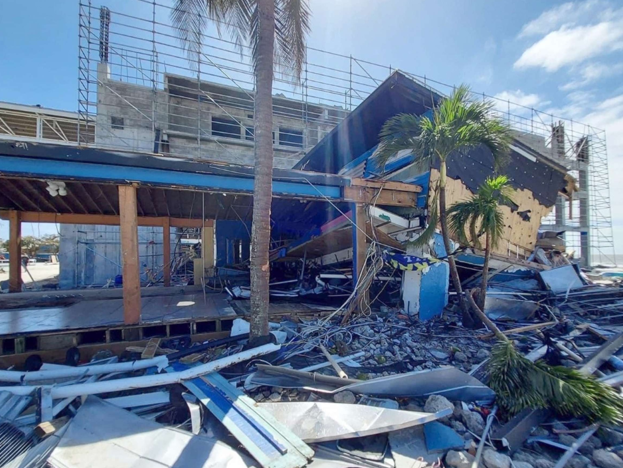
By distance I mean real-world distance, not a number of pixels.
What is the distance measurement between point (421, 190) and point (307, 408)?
19.1ft

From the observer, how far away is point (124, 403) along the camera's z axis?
342cm

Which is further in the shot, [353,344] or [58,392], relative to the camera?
[353,344]

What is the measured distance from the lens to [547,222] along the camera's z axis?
18195mm

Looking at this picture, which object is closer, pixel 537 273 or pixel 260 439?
pixel 260 439

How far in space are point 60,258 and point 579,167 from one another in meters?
32.0

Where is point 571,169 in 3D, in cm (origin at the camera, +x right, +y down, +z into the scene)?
(1389, -344, 1567)

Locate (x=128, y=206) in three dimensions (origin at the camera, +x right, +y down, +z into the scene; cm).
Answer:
(-339, -50, 503)

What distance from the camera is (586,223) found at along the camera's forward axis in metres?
19.8

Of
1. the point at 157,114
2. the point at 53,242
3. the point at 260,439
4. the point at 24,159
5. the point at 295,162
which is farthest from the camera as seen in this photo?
the point at 53,242

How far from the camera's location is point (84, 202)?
25.7 feet

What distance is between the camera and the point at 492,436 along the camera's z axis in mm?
2793

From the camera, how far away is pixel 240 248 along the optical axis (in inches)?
542

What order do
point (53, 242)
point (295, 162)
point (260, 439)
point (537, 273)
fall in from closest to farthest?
point (260, 439), point (537, 273), point (295, 162), point (53, 242)

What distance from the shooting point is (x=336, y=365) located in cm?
415

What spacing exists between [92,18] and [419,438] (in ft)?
49.2

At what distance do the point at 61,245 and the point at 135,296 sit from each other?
13114 mm

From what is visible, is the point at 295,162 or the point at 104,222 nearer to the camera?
the point at 104,222

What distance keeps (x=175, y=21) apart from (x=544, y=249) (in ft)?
41.1

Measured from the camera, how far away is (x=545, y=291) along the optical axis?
7.89 m

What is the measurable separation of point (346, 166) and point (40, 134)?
15926mm

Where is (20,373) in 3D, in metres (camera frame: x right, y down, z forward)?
(-4.15, 1.99, 3.78)

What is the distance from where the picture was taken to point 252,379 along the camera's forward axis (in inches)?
152
